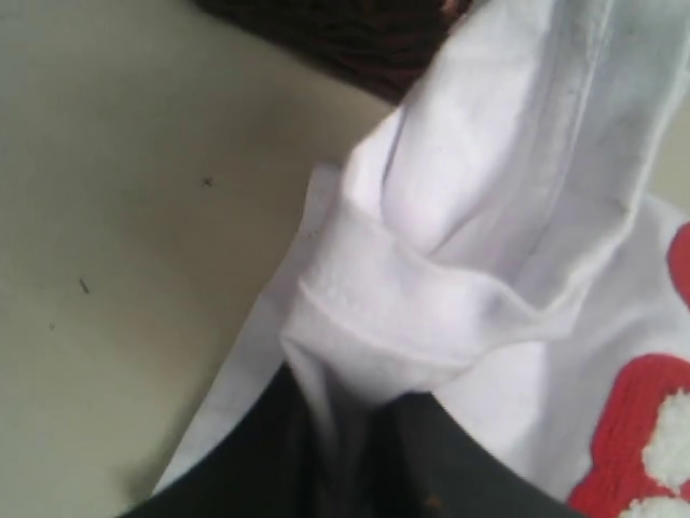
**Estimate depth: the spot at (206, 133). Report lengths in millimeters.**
352 mm, roughly.

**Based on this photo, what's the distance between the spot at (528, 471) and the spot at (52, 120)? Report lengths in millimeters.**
My estimate is 389 mm.

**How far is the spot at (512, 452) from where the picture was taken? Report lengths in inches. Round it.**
Roughly 9 in.

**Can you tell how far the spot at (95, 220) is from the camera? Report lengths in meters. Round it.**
Estimated at 0.35 m.

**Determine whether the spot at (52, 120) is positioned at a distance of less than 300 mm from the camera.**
no

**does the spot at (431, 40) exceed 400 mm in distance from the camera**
no

